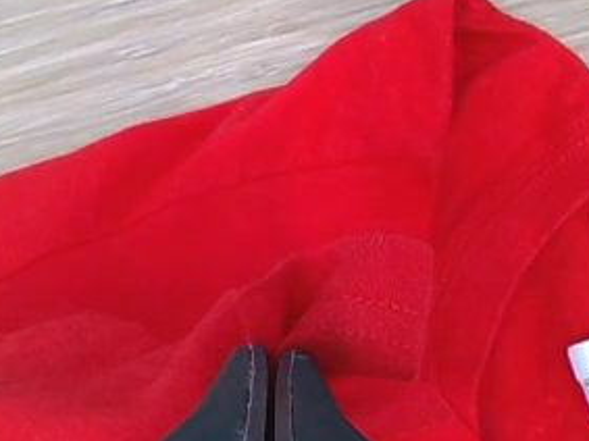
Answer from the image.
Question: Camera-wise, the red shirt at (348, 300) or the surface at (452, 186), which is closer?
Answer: red shirt at (348, 300)

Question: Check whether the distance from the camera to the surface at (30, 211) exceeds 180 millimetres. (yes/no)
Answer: yes

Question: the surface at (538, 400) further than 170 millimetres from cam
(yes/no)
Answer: yes

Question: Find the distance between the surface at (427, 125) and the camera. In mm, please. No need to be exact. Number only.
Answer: 276

